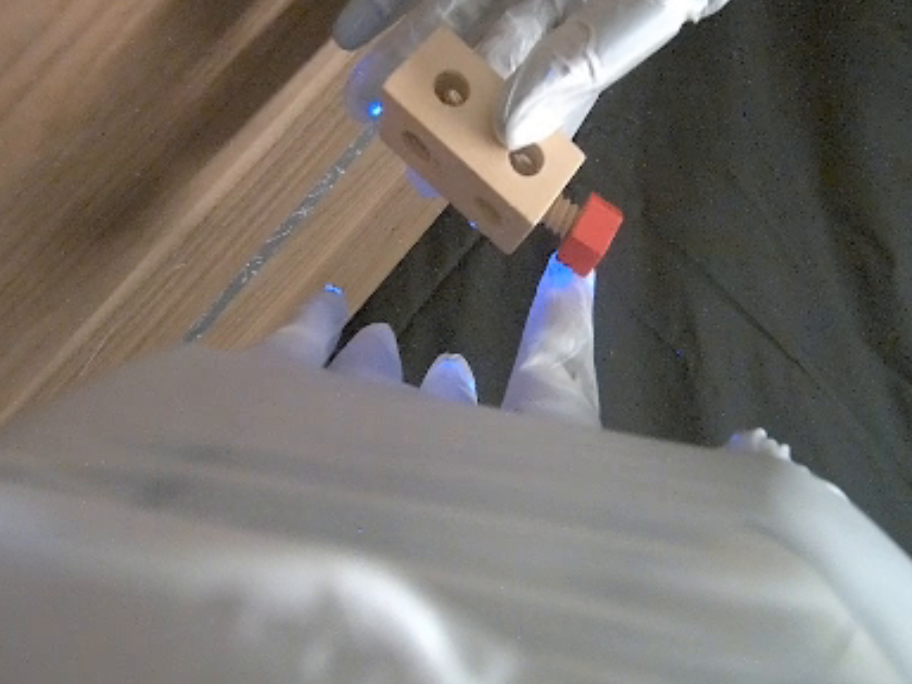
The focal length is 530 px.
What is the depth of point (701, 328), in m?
0.621
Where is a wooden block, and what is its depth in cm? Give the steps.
Position in the image: (502, 186)
Endpoints: (400, 70), (548, 207)
Size in pixels = √((548 − 400)² + (207 − 70)²) = 202 px
Actual size ≈ 5.8 cm
Depth = focal length × actual size / size in pixels = 530 × 5.8 / 202 = 15.2 cm
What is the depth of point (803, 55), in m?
0.683
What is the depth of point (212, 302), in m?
0.338
